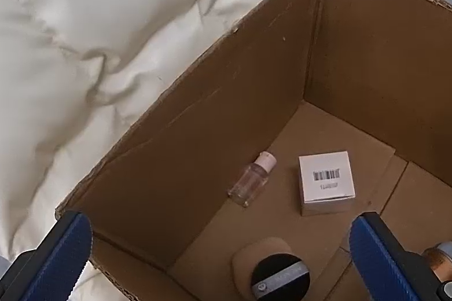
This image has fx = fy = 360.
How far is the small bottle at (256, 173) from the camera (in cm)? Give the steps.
True span ~ 6.4 cm
Endpoints: (236, 202), (271, 154)
Span in the image = sqrt((271 - 236)**2 + (202 - 154)**2) = 59 px
Distance = focal length * true span / span in the image = 360 * 6.4 / 59 = 39.1 cm
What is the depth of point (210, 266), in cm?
35.3
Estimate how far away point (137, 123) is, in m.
0.192
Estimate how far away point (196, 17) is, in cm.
37.4
